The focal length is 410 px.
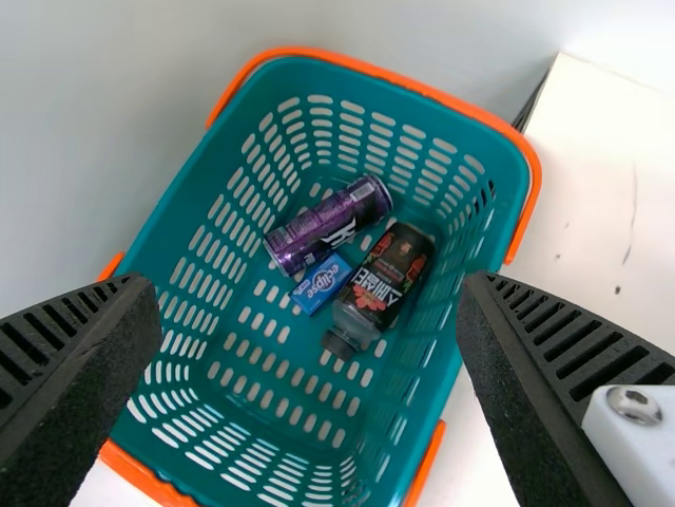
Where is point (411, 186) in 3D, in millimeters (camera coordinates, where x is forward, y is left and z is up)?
(489, -88, 72)

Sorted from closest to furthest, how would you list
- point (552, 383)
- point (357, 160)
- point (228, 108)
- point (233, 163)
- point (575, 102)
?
1. point (552, 383)
2. point (228, 108)
3. point (233, 163)
4. point (575, 102)
5. point (357, 160)

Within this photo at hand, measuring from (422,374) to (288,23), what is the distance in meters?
0.448

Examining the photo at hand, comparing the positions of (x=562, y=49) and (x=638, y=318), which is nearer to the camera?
(x=638, y=318)

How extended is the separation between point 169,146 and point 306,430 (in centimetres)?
34.2

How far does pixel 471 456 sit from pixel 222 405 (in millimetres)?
270

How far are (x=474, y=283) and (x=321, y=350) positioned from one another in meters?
0.392

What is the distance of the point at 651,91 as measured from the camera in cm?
41.7

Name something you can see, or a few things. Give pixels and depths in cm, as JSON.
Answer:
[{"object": "purple can", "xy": [328, 225], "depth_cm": 46.5}, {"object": "coffee bottle", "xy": [384, 281], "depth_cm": 43.5}, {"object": "small blue box", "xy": [322, 281], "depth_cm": 48.0}, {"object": "basket", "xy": [189, 195], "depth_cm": 34.0}]

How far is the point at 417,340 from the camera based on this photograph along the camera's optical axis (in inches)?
15.53

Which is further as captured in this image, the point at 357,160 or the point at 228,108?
the point at 357,160

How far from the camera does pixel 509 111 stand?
0.530 meters

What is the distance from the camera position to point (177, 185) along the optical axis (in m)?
0.324

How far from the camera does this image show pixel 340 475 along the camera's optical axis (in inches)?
15.11

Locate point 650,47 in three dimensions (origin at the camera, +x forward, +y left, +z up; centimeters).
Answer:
(38.4, -29.5, 18.8)

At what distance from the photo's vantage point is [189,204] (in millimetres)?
345

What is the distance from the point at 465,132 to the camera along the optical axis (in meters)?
0.376

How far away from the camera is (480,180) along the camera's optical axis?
402 mm
